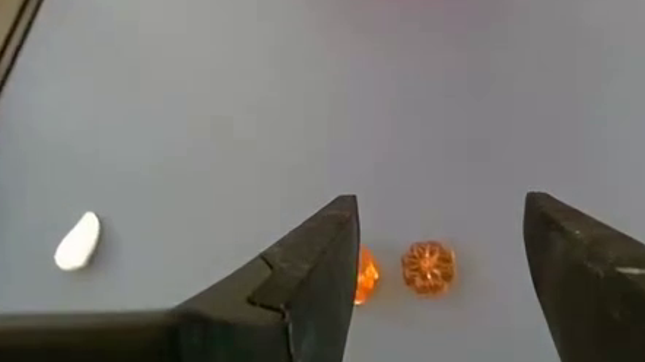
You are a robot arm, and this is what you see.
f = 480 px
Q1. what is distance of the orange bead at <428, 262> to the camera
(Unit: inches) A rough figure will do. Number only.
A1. 8

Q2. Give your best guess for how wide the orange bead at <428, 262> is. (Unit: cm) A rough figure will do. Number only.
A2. 2

